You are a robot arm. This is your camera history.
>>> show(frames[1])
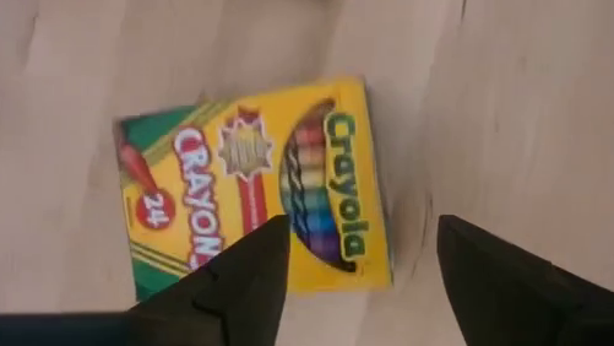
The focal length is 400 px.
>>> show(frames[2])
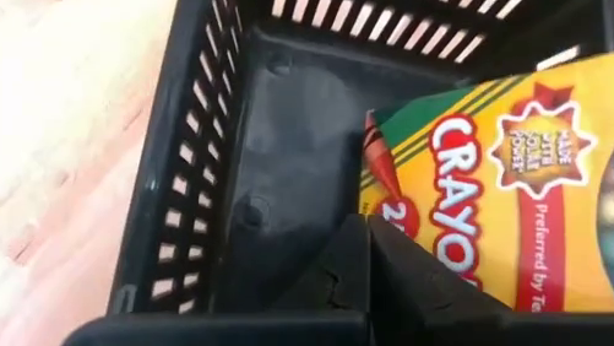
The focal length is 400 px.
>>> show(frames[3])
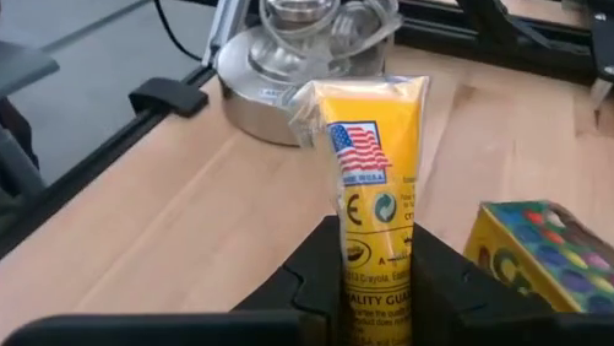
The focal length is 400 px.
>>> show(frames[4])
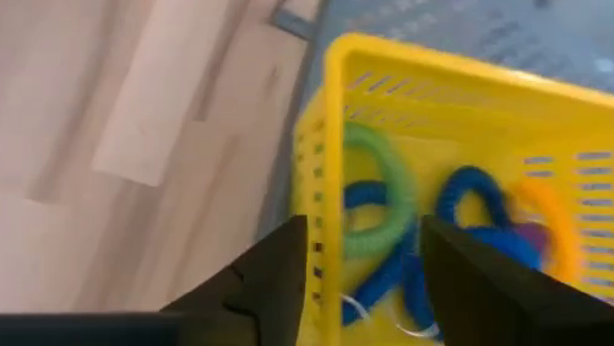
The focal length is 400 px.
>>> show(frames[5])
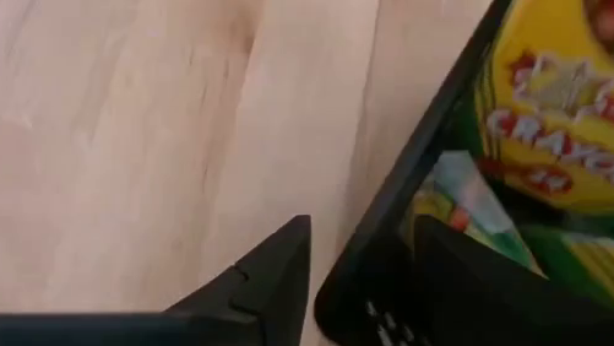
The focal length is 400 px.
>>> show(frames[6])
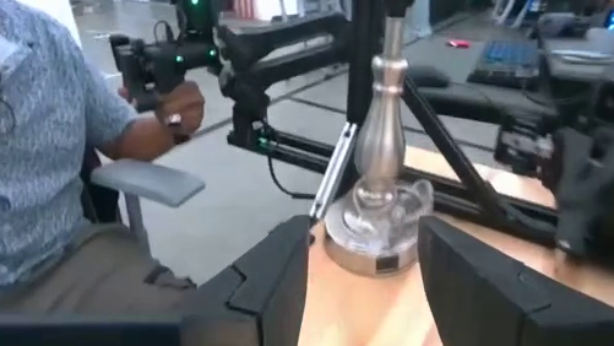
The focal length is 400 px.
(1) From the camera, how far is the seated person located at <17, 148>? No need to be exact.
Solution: 49 cm
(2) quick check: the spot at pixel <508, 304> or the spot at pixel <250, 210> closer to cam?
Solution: the spot at pixel <508, 304>
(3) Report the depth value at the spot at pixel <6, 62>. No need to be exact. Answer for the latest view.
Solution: 46 cm
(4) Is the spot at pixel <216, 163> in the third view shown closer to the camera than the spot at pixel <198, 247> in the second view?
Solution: no
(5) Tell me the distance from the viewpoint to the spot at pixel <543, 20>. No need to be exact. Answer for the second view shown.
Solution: 12 cm
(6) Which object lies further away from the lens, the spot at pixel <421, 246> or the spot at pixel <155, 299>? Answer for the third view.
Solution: the spot at pixel <155, 299>
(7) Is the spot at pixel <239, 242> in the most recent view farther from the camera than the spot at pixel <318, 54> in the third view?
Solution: yes
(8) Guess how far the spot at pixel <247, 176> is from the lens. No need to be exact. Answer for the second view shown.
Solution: 13 cm
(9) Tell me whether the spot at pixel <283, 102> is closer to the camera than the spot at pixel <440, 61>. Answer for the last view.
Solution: no
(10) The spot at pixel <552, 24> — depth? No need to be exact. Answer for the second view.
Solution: 12 cm
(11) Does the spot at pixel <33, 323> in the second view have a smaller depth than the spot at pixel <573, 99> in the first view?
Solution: yes
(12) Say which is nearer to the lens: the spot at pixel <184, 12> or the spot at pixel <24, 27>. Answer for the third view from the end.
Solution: the spot at pixel <24, 27>
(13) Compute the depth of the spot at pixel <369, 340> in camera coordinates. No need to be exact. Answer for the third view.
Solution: 8 cm
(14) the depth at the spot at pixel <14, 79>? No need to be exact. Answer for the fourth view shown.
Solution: 23 cm
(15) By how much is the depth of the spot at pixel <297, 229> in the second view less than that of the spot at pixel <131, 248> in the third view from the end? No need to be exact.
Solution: 12 cm
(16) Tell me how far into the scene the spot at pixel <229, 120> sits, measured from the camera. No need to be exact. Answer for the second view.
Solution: 13 cm
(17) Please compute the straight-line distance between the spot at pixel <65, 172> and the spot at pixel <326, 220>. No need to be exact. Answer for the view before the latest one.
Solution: 9 cm
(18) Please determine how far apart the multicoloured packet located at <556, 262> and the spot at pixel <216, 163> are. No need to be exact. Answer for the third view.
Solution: 22 cm
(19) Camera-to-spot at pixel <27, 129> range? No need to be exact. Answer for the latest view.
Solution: 49 cm
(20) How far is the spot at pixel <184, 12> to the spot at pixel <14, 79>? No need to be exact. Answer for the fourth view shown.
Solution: 11 cm
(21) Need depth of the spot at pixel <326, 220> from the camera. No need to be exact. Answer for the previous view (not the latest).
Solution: 15 cm
